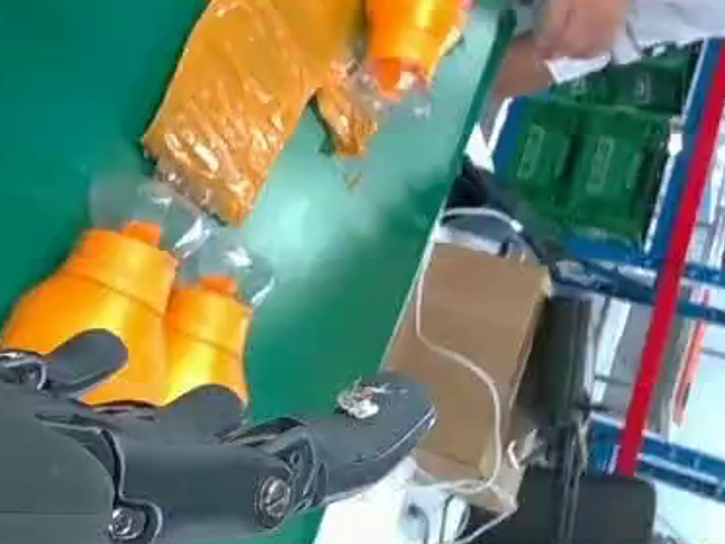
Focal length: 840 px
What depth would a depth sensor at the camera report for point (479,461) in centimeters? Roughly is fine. 82 cm.
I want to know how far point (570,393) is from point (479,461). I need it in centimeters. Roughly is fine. 11 cm.
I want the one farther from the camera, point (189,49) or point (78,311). Point (189,49).
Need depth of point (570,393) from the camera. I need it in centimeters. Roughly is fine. 85 cm.
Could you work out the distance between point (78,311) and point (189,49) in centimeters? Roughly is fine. 16 cm.
